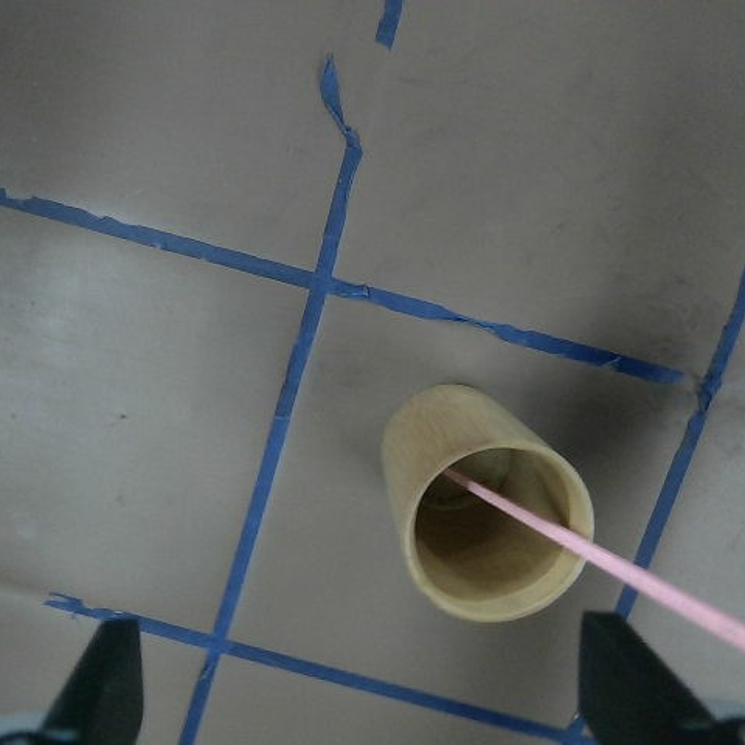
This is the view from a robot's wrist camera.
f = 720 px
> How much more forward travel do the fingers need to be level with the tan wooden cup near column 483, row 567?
19 cm
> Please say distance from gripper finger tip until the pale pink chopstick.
16 cm
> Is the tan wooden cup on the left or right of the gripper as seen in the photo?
right
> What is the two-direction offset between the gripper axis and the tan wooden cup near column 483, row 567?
8 cm to the right, 6 cm down
